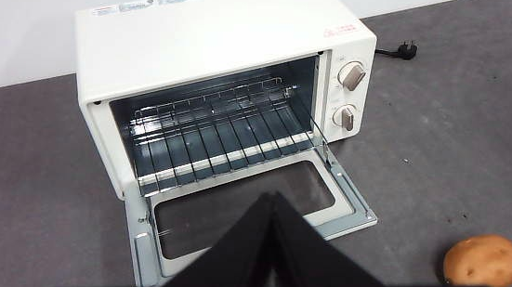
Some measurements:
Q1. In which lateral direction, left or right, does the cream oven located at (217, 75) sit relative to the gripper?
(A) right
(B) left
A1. (B)

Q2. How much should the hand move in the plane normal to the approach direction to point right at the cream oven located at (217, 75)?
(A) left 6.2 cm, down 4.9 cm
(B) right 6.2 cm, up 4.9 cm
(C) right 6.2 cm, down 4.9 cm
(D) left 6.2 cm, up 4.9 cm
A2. (A)

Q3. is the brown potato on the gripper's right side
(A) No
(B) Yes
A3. (B)

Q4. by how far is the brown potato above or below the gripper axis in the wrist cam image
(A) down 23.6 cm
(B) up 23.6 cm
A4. (A)

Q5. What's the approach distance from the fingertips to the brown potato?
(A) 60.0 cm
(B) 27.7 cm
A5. (B)

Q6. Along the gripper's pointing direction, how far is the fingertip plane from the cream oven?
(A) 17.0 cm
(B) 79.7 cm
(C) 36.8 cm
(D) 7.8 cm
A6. (C)

